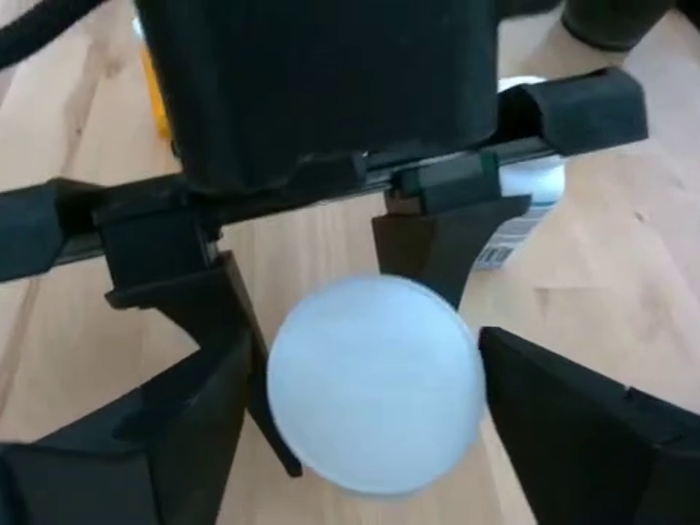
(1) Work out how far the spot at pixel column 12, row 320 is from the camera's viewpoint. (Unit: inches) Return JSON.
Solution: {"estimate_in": 7.3}
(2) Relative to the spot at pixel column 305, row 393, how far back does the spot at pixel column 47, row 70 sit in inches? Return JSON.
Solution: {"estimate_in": 6.8}
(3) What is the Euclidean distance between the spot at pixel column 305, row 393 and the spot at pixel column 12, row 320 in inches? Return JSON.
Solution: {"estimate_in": 6.2}
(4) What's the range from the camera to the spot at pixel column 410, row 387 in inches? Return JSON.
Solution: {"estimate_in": 3.9}
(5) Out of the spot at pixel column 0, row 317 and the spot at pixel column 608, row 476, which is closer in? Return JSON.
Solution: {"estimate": "spot at pixel column 608, row 476"}
